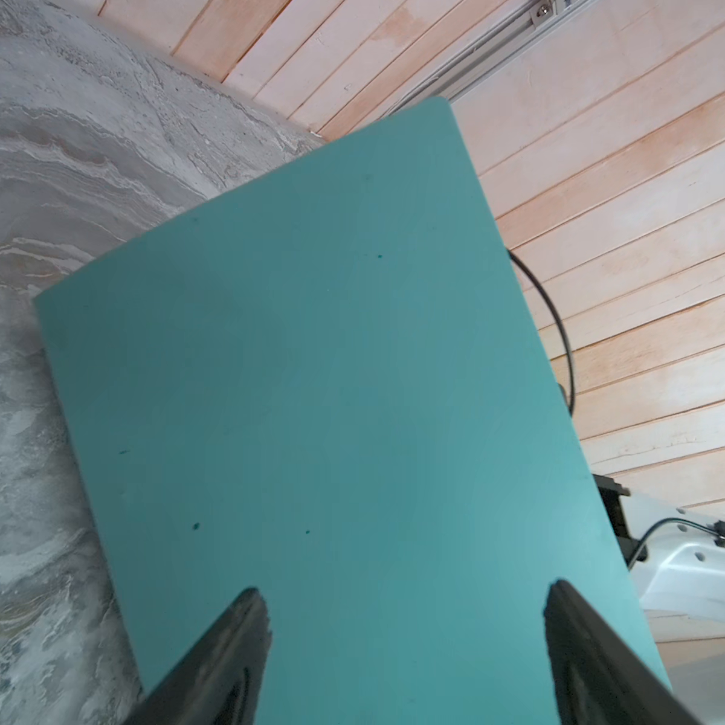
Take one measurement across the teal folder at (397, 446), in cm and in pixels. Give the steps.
True span ≈ 22.4 cm
Opposite edges: (105, 556), (558, 387)
Span in the image = √((558 - 105)² + (556 - 387)²) = 483 px
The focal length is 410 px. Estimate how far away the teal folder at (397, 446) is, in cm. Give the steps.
Distance from the camera = focal length × true span / span in the image = 410 × 22.4 / 483 = 19.0 cm
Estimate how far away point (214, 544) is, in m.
0.186
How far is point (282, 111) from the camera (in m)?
0.570
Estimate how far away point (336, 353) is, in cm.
18.4
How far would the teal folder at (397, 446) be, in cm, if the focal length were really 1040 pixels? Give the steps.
Distance from the camera = focal length × true span / span in the image = 1040 × 22.4 / 483 = 48.2 cm
